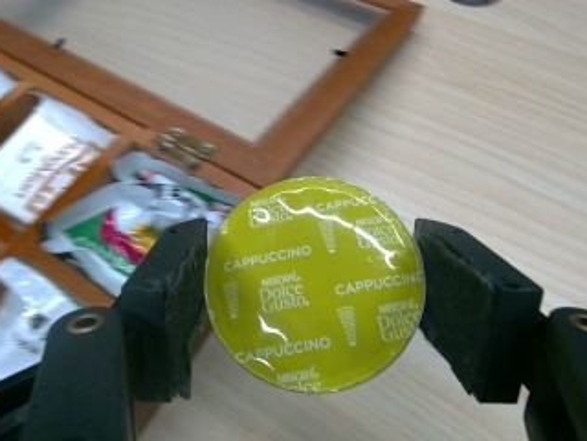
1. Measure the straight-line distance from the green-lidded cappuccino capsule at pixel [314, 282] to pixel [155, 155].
~10.6 cm
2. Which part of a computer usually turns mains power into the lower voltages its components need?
The power supply unit
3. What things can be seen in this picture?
There is a coffee capsule held by a black gripper, an open wooden box with a clear-paned lid and a brass-coloured hinge, and several packets in its compartments, all on a light wood-grain surface.
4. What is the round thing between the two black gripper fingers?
A coffee capsule
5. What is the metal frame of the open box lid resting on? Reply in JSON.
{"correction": "The frame of the lid looks wooden, not metal.", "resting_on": "a light wood-grain surface"}
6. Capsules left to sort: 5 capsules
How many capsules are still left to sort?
There are 5 capsules left to sort.
